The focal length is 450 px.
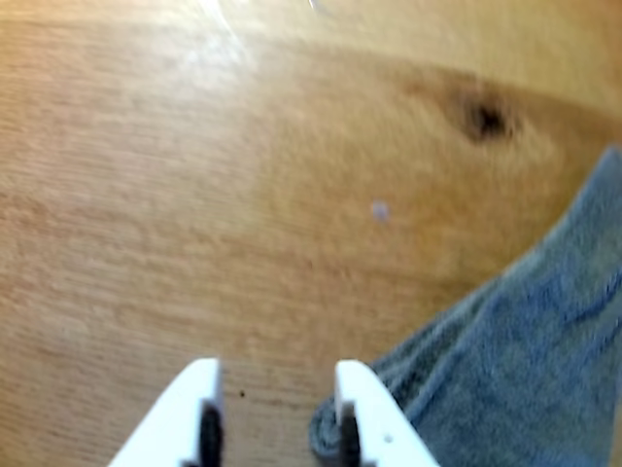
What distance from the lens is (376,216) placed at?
0.205m

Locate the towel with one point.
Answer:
(516,361)

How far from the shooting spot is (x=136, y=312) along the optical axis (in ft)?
0.584

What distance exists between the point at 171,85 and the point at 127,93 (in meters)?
0.024

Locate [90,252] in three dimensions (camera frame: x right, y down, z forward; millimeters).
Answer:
(-96, 14, 184)

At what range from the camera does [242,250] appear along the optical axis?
19.2 centimetres

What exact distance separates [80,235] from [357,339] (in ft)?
0.439

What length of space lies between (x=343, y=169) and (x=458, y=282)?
0.077m

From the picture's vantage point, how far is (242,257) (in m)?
0.191

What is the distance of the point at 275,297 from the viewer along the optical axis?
18.8 centimetres

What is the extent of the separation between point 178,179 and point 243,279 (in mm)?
56

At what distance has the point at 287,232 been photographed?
197mm

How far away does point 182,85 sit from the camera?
214 mm

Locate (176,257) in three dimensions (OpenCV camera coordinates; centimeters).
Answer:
(-5.5, 1.6, 18.8)

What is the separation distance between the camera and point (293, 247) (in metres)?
0.195
